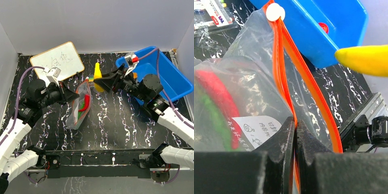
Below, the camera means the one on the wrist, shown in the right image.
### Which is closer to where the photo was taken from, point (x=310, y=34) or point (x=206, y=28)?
Point (x=206, y=28).

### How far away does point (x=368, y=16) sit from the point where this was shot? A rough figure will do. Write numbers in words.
Sixty-seven centimetres.

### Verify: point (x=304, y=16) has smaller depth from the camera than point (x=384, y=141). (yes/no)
Yes.

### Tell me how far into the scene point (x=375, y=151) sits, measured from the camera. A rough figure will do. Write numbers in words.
Sixty-two centimetres.

